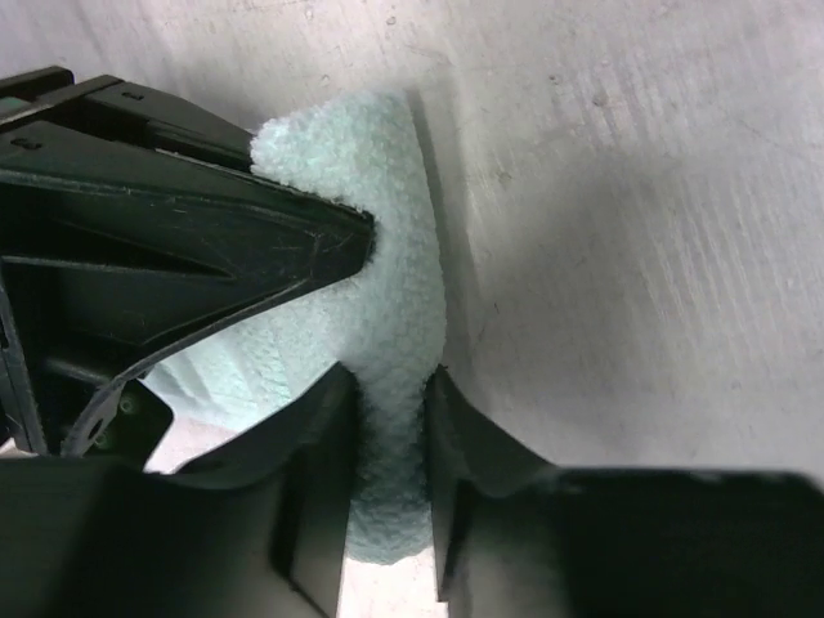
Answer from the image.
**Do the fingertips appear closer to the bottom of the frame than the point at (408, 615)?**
No.

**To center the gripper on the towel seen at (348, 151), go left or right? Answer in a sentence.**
The answer is left.

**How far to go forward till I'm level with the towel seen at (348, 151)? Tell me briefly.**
2.6 cm ahead.

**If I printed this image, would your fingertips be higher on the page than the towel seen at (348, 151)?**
No.

